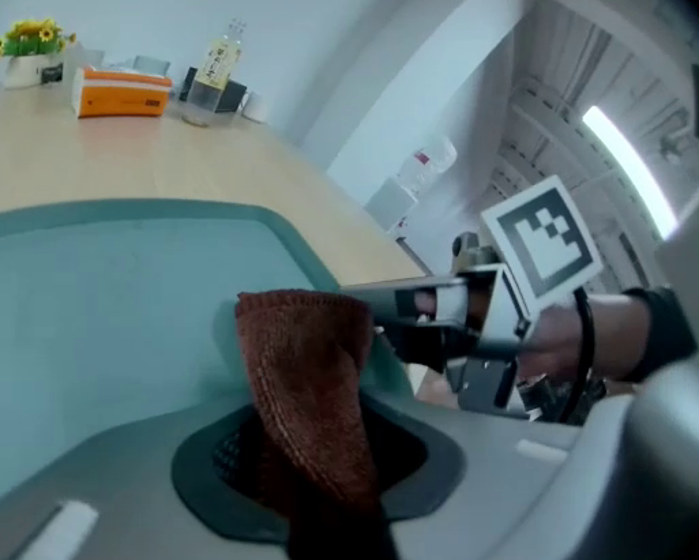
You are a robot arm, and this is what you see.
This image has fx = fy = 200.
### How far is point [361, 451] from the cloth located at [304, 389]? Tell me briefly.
About 1.4 inches, straight-line.

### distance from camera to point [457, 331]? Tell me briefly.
5.5 inches.

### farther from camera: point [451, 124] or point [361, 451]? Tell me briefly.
Looks like point [451, 124].

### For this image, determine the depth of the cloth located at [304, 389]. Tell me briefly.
Roughly 3.0 inches from the viewpoint.

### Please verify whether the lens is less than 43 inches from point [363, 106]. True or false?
True

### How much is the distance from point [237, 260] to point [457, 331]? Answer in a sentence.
That's roughly 7.0 inches.

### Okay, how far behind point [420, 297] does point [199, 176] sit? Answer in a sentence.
My estimate is 2.0 inches.

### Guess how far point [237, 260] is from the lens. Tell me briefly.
Maybe 5.9 inches.

